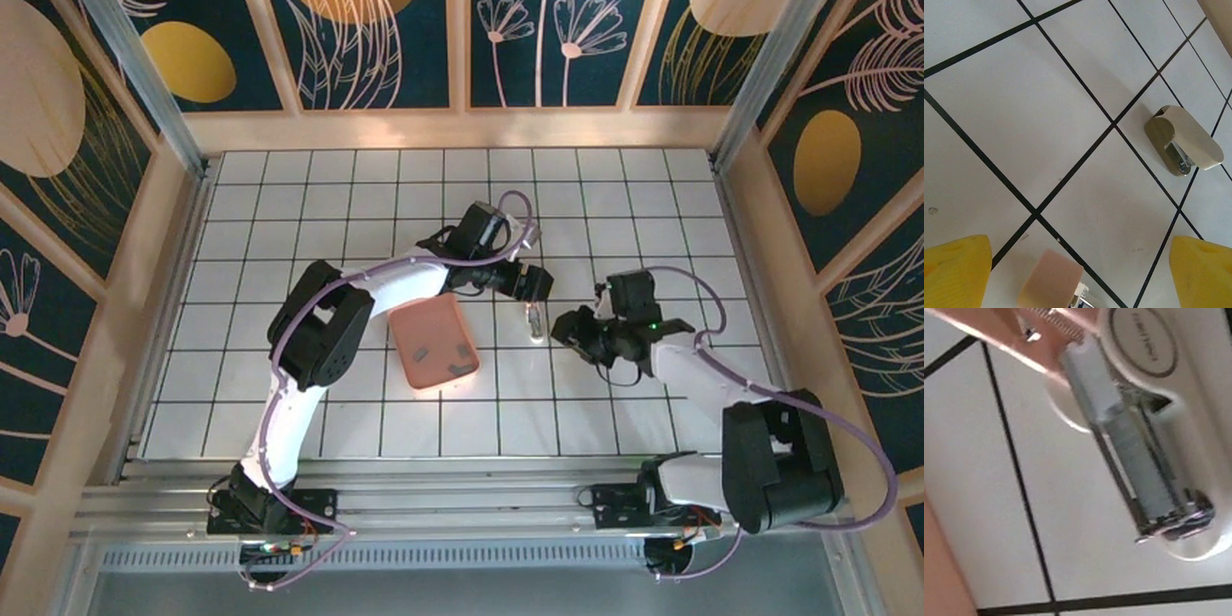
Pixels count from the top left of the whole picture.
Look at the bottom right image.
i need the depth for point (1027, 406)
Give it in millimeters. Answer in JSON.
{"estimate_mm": 199}
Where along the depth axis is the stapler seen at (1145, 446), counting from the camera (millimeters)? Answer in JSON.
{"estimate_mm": 137}
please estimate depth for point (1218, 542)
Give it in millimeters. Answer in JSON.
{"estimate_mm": 138}
